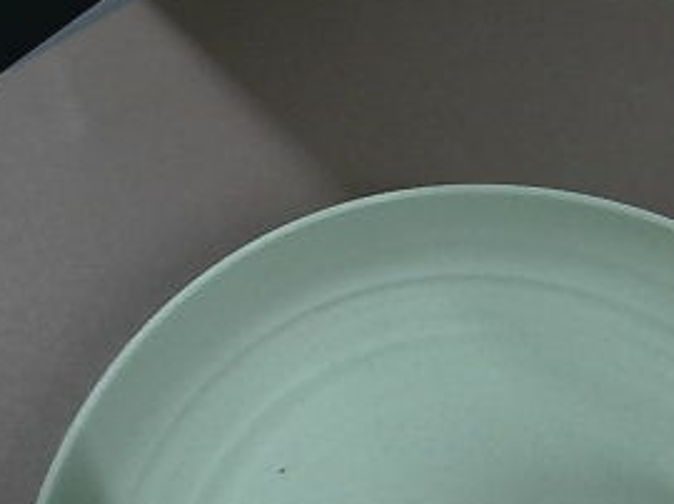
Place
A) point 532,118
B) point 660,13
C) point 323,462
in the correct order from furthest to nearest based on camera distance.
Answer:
point 660,13, point 532,118, point 323,462

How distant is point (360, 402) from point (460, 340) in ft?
0.108

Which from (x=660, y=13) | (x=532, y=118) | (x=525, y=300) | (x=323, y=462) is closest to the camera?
(x=323, y=462)

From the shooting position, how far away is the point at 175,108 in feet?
1.159

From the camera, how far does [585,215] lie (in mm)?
316

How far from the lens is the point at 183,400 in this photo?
0.943 feet

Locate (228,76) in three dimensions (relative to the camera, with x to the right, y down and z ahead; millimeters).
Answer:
(-34, -56, 361)

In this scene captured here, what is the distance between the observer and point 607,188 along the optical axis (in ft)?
1.164

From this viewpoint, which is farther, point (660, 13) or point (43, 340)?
point (660, 13)

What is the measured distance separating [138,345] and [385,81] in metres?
0.132

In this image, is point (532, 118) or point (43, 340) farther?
point (532, 118)

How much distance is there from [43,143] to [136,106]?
0.031 meters

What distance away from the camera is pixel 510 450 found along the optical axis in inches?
12.07

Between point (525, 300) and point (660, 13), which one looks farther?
point (660, 13)

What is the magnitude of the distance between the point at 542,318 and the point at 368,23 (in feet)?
0.383

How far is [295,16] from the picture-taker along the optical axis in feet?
1.232

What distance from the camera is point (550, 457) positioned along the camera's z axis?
0.307 m

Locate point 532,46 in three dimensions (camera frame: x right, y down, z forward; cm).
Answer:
(6.3, -6.7, 37.9)

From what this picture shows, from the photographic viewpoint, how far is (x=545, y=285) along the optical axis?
321 millimetres

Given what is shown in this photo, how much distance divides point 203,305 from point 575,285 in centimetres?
10.1

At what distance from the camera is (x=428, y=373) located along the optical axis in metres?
0.312

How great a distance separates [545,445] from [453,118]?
0.106 meters

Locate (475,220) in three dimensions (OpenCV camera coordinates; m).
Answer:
(0.037, -0.009, 0.316)
